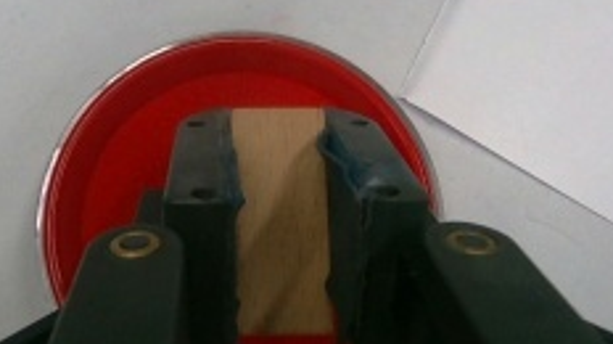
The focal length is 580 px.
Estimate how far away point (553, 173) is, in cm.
12.6
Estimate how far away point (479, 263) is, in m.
0.074
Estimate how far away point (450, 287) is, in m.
0.069
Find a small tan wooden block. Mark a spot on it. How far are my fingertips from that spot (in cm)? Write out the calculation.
Where the fingertips would meet: pixel (268, 171), depth ≈ 10.8 cm
Small tan wooden block: pixel (284, 215), depth ≈ 9.8 cm
Ahead = object depth - fingertip depth = 9.8 - 10.8 = -1.0 cm
Right of the fingertips ≈ 0.2 cm
Down from the fingertips ≈ 0.8 cm
Total distance = sqrt(ahead^2 + right^2 + down^2) = sqrt((-1.0)^2 + 0.2^2 + 0.8^2) = 1.3 cm
